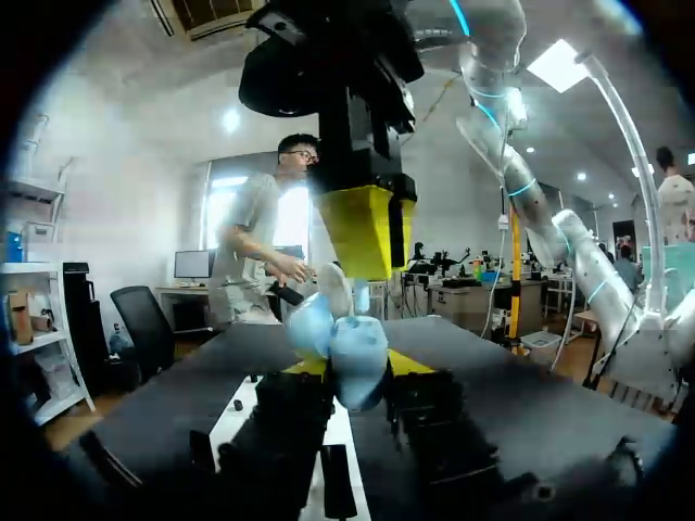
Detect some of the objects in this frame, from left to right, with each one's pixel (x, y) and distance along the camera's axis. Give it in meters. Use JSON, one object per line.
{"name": "computer monitor", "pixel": [188, 264], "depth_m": 2.158}
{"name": "white board", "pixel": [229, 422], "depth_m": 0.187}
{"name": "yellow black pole", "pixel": [516, 287], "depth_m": 0.840}
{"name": "white plastic bin", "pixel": [543, 346], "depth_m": 1.138}

